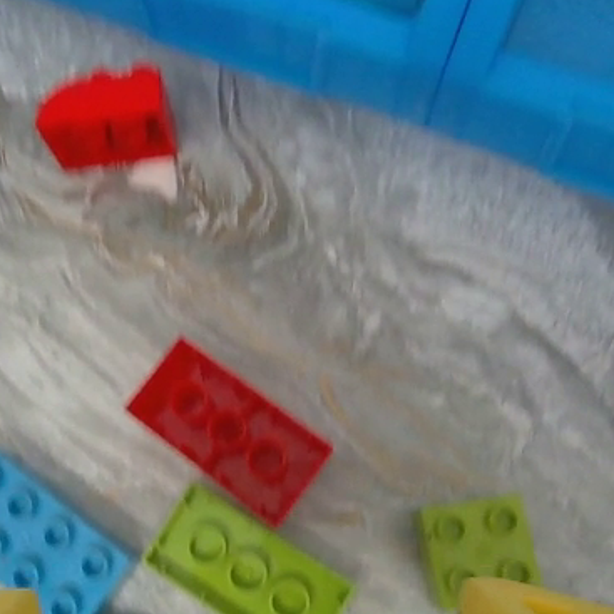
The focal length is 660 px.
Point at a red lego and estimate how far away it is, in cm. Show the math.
Pixel: (245, 442)
Endpoints: (150, 376), (305, 488)
Span in pixels = sqrt((305 - 150)^2 + (488 - 376)^2) = 191 px
Real span: about 6.3 cm
Depth = focal length * real span / span in pixels = 660 * 6.3 / 191 = 21.8 cm
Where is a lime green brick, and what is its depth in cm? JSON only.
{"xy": [275, 591], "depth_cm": 20.9}
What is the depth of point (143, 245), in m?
0.26
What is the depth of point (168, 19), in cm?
23.7
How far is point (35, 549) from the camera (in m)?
0.21
